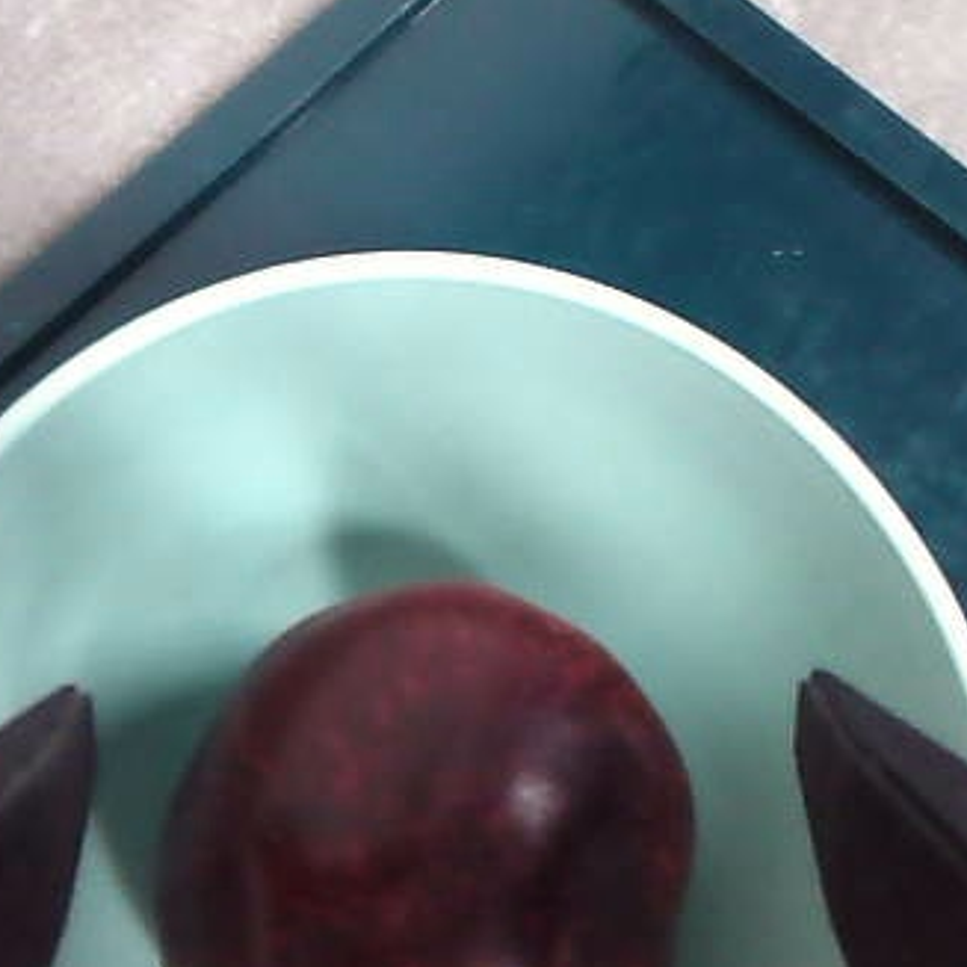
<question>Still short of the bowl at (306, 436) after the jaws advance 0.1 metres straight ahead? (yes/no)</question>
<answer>No.</answer>
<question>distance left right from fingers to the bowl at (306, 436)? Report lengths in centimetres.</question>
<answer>Left by 2.1 centimetres.</answer>
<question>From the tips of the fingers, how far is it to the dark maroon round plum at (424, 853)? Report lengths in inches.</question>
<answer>Roughly 0.7 inches.</answer>
